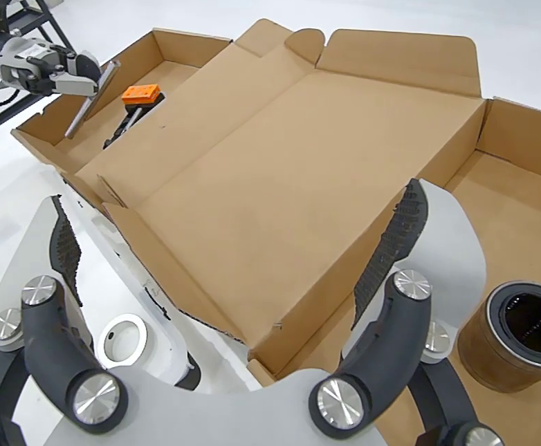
[request] the depth at the point at (x=81, y=246)?
[reply] ~389 millimetres
[request] the depth at the point at (x=297, y=21)?
[reply] ~1975 millimetres
[request] the depth at the point at (x=199, y=247)?
[reply] ~298 millimetres
[request] the depth at the point at (x=450, y=436)?
[reply] ~75 millimetres
[request] the depth at the point at (x=368, y=74)?
[reply] ~387 millimetres
